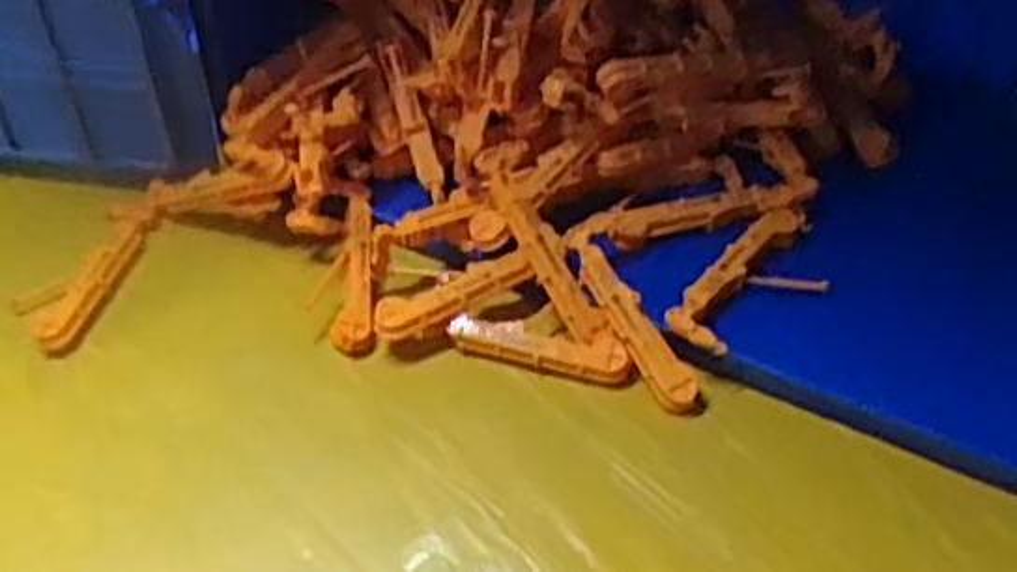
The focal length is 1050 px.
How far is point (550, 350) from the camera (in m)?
0.477
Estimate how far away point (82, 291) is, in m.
0.515
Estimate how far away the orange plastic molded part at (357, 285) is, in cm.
51.7
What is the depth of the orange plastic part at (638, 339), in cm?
48.1
